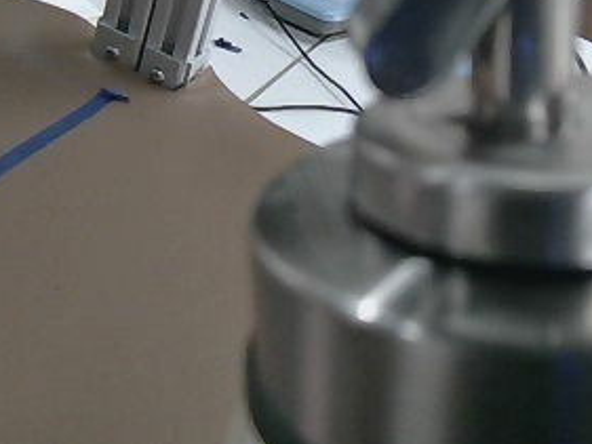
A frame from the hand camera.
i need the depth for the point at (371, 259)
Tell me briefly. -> Roughly 17.7 centimeters from the viewpoint.
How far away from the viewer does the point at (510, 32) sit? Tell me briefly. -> About 17.1 centimeters from the camera.
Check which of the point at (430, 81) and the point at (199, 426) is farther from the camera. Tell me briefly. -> Farther: the point at (199, 426)
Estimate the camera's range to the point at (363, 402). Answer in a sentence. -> Its depth is about 17.2 centimeters.
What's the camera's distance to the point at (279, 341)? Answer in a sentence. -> The depth is 18.6 centimeters.
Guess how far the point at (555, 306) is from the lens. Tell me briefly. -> Somewhere near 16.2 centimeters.
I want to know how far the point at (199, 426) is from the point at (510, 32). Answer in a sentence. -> My estimate is 30.1 centimeters.
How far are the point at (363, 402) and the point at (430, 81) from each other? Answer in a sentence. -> The distance is about 5.8 centimeters.
